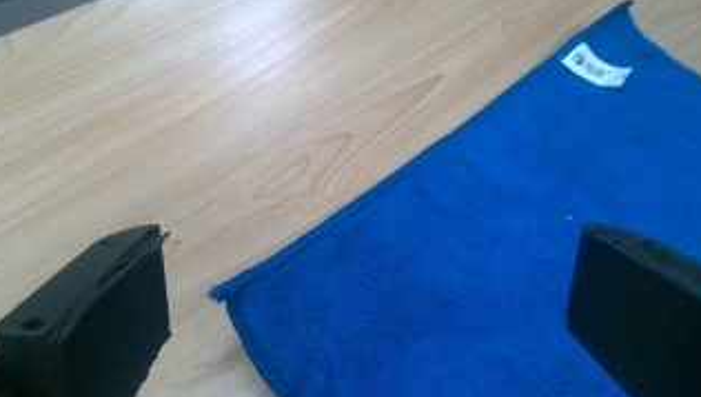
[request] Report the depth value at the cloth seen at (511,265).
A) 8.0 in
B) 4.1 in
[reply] A) 8.0 in
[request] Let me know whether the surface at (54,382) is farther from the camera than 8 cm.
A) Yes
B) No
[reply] B) No
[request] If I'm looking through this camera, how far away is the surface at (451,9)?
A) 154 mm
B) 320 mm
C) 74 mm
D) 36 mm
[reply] B) 320 mm
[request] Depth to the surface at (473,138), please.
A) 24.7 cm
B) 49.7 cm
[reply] A) 24.7 cm
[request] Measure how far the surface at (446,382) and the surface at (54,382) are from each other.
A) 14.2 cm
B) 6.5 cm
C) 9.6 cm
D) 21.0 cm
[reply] A) 14.2 cm
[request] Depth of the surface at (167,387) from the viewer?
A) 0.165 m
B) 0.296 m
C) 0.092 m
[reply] A) 0.165 m
